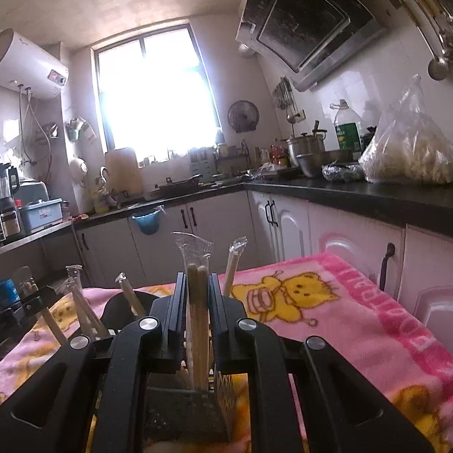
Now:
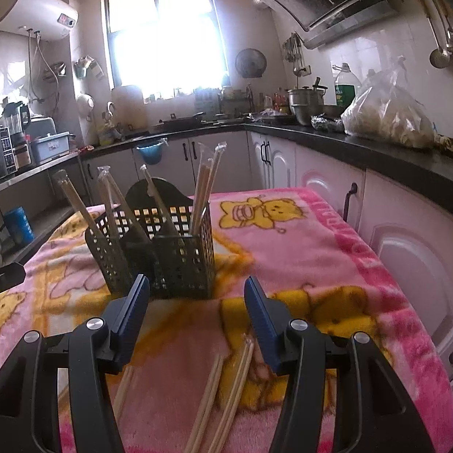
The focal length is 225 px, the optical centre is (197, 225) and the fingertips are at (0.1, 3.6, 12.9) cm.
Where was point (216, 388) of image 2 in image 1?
out of view
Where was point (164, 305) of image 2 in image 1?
out of view
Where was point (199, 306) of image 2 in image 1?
out of view
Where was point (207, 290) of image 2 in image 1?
[226, 432]
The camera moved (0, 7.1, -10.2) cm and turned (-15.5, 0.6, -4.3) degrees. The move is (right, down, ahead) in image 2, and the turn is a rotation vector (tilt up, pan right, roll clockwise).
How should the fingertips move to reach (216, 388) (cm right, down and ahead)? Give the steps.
Match in image 1: out of view, so can't triangulate
Estimated depth ≈ 18.5 cm
Right of the camera ≈ 1.9 cm
Down from the camera ≈ 16.6 cm
Offset = (right, down, depth) - fingertips = (1.9, 16.6, 18.5) - (0.1, 3.6, 12.9) = (1.8, 13.0, 5.6) cm
If I closed now, would that point be between the fingertips? no
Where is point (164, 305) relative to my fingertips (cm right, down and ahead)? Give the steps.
Match in image 1: out of view, so can't triangulate
Estimated depth ≈ 29.6 cm
Right of the camera ≈ -4.6 cm
Down from the camera ≈ 11.1 cm
Offset = (right, down, depth) - fingertips = (-4.6, 11.1, 29.6) - (0.1, 3.6, 12.9) = (-4.7, 7.5, 16.7) cm
If I closed now, would that point be between the fingertips? no
